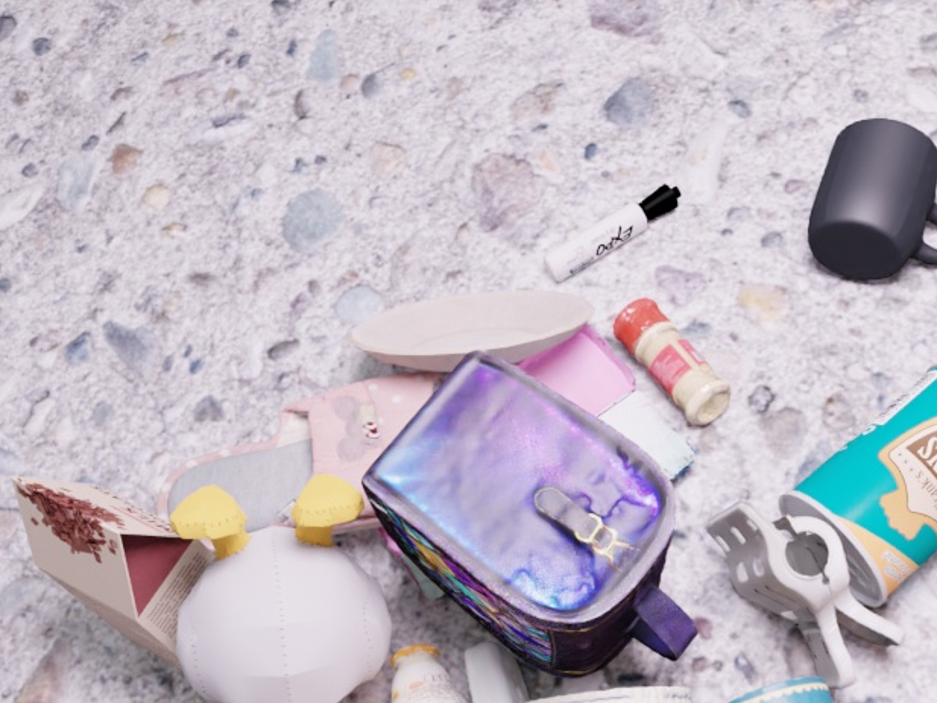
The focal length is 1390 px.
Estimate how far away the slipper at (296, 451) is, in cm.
103.1
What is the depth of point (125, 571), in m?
0.941
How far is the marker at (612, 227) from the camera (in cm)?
114.0
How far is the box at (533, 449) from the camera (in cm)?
105.0
